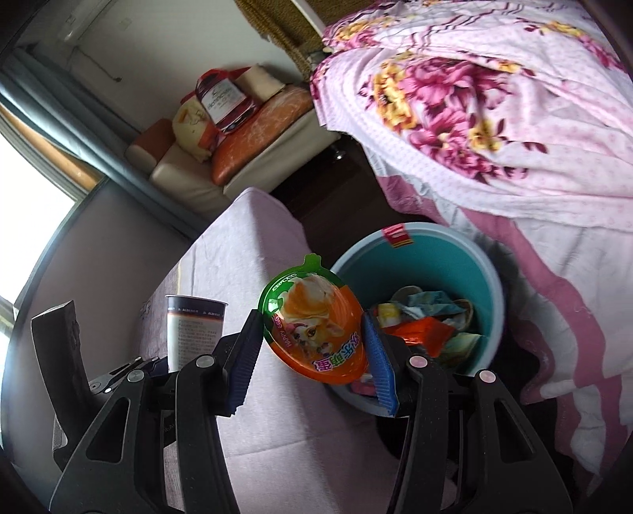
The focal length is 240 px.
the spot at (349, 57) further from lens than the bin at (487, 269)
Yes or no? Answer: yes
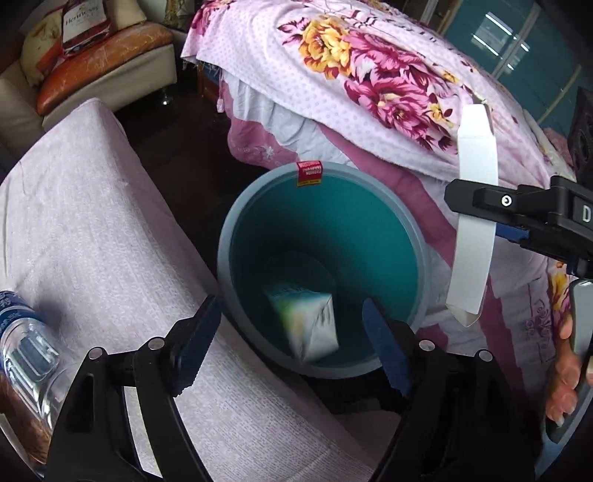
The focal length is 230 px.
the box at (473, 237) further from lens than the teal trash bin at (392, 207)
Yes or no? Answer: no
